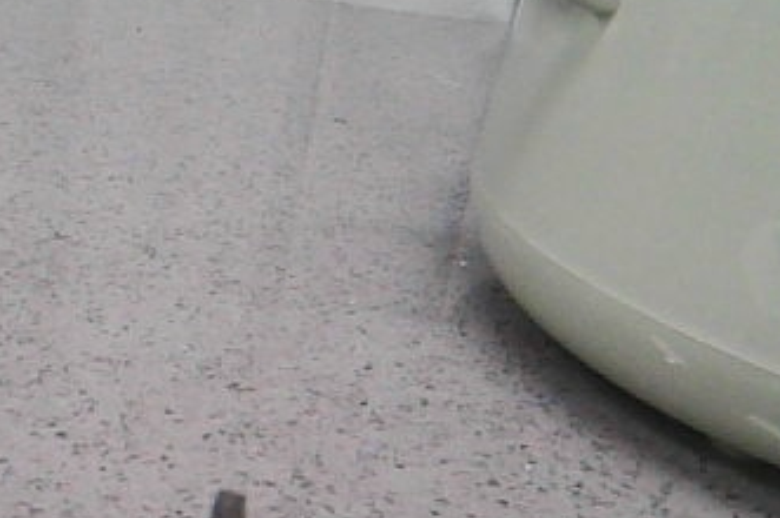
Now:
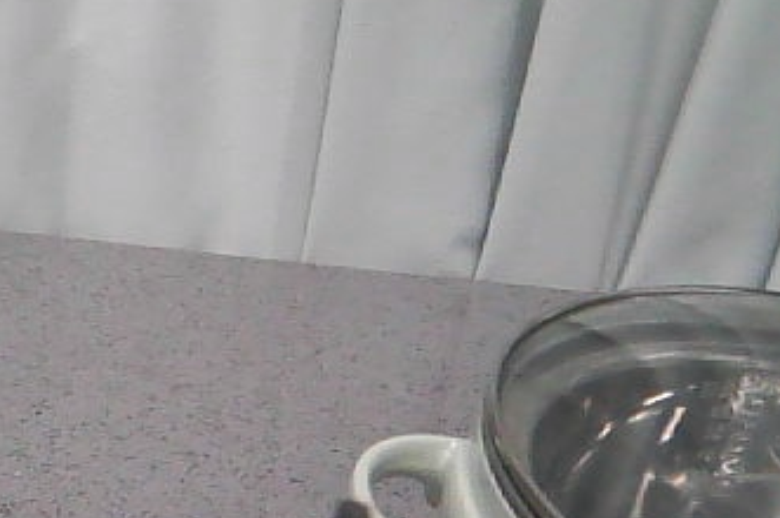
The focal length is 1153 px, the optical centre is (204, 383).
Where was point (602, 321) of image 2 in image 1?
out of view
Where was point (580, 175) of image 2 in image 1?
out of view
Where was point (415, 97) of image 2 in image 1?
out of view
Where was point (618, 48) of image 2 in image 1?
out of view
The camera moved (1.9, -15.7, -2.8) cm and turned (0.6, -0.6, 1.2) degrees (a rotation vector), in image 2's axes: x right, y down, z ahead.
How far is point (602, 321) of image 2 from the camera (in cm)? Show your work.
Match in image 1: out of view, so can't triangulate
Depth by eye ≈ 39.7 cm
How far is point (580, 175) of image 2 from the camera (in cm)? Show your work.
Match in image 1: out of view, so can't triangulate
Depth by eye ≈ 73.2 cm
